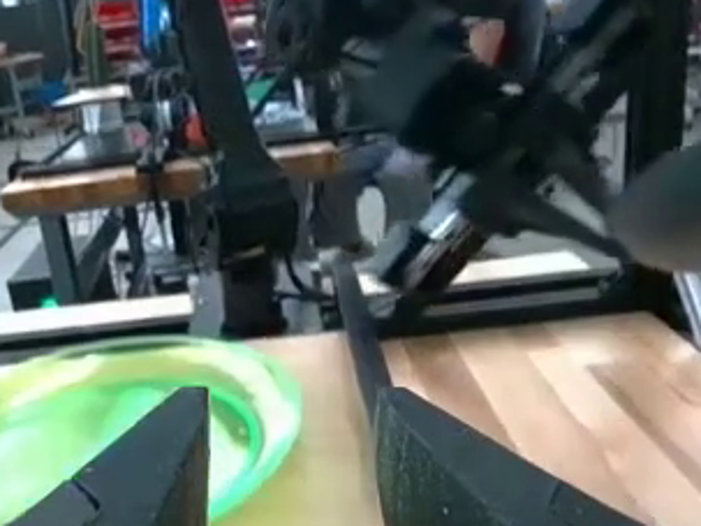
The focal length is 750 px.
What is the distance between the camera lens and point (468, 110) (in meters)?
0.399

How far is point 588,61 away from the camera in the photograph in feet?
1.346

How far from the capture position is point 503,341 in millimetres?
700

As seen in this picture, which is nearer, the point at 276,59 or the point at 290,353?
the point at 290,353

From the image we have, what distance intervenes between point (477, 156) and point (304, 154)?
134.8cm

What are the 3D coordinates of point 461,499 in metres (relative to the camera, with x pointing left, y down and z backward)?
(-0.011, 0.023, -0.076)

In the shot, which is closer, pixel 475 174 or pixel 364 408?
pixel 364 408

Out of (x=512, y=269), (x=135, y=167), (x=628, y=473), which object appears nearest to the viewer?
(x=628, y=473)

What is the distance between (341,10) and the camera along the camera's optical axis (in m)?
0.461

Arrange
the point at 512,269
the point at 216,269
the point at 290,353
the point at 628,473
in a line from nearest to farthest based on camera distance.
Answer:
the point at 290,353
the point at 628,473
the point at 216,269
the point at 512,269

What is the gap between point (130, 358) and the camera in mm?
355

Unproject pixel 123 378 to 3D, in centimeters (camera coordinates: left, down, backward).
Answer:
(10.9, 5.5, -34.5)

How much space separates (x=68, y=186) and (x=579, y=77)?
1.371 m

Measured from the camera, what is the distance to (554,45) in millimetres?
406

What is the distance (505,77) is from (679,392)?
321 mm

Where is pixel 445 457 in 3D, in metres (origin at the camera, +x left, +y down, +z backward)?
(-0.010, 0.021, -0.082)

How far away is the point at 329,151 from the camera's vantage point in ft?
5.710

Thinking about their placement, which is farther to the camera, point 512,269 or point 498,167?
point 512,269

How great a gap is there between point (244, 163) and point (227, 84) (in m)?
0.071

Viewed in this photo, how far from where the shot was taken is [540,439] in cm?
54.8

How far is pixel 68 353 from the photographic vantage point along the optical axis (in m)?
0.370

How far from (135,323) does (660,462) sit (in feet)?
1.554

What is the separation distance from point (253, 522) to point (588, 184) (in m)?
0.237
